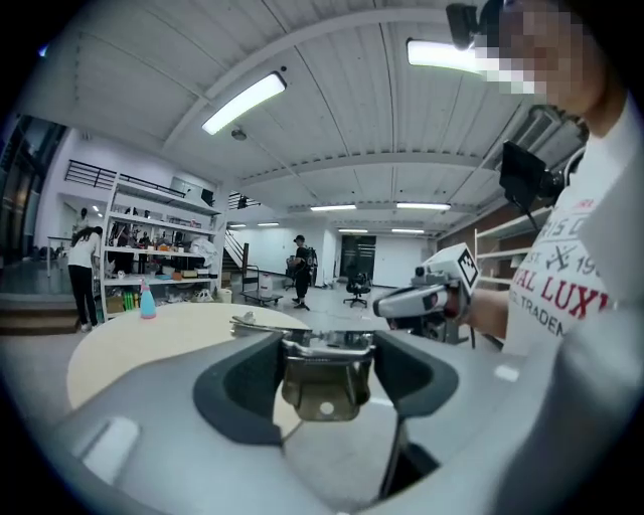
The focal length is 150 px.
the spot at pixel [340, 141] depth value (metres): 1.89
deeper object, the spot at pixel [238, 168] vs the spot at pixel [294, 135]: spot at pixel [238, 168]
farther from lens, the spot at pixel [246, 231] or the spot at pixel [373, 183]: spot at pixel [246, 231]
